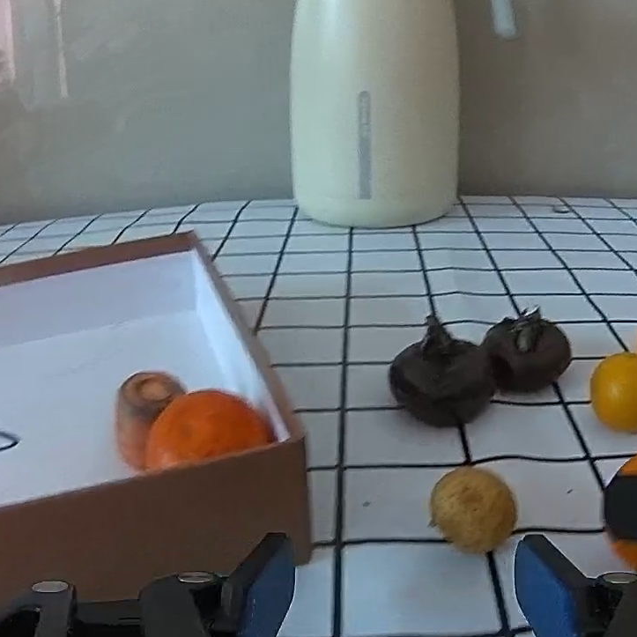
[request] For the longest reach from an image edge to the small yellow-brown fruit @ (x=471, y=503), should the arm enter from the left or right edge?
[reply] left
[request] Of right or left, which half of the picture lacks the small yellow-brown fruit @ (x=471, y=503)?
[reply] left
